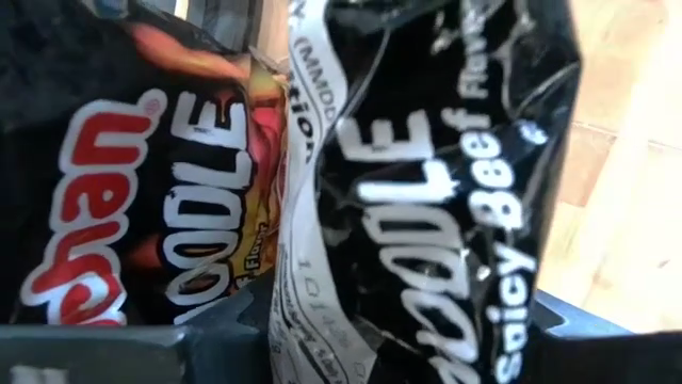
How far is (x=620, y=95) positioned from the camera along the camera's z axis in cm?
12.5

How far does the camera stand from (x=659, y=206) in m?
0.129

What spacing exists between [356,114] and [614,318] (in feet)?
0.487

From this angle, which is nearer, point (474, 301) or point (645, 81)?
point (474, 301)

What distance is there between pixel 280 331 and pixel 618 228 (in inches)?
5.37

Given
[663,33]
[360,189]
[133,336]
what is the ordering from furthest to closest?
[663,33] → [360,189] → [133,336]

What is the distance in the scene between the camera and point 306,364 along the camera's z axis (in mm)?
63

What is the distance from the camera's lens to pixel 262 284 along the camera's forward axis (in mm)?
76

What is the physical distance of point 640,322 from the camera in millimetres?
136

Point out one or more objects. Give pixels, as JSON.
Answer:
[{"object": "dark Fire Noodle packet", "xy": [426, 214]}]

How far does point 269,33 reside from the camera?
145 millimetres

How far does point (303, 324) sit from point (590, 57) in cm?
13.7

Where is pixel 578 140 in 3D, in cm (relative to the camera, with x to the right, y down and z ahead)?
(8.8, -2.1, 12.9)

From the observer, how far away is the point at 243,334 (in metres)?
0.052

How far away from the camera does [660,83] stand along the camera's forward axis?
12.3cm

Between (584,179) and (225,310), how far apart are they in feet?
0.444

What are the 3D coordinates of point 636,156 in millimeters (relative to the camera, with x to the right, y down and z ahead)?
(109, -15, 127)

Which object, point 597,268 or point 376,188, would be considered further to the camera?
point 597,268
